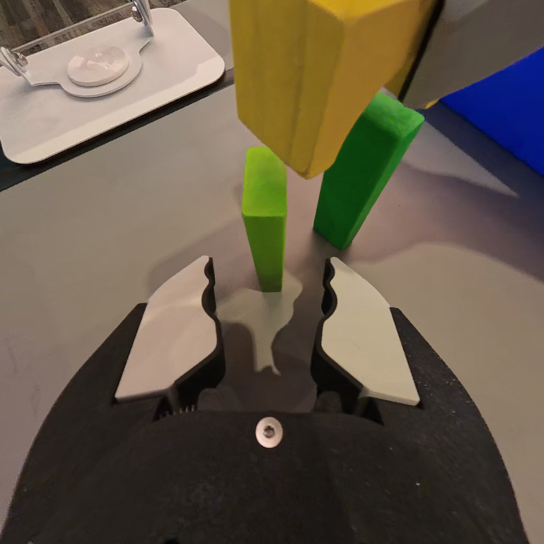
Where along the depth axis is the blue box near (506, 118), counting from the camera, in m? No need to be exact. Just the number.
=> 0.17
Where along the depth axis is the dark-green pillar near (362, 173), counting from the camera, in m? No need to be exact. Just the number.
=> 0.10
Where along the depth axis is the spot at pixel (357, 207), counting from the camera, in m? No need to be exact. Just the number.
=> 0.12
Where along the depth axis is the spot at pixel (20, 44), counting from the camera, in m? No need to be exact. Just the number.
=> 1.62
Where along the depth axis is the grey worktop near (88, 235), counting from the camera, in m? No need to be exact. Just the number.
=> 0.18
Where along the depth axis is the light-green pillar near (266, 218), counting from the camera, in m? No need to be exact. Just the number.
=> 0.07
